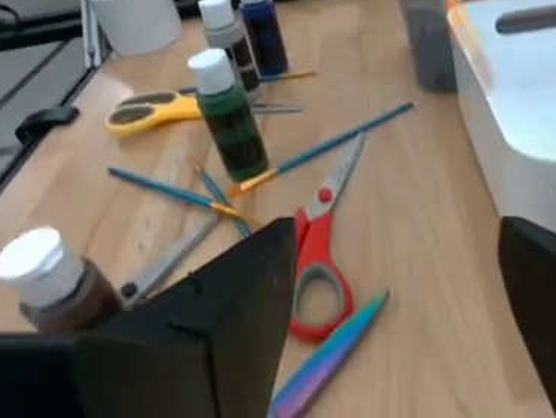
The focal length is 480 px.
<question>If the box drawn around the white cap located at <39, 268> is expanded until it covers the black-and-red scissors too, which vertical edge of the box stays where it was, the right or left one?
A) right
B) left</question>
<answer>B) left</answer>
<question>If the image were rotated by two quarter turns, would the white cap located at <39, 268> sit on the right or left?
A) left
B) right</question>
<answer>B) right</answer>
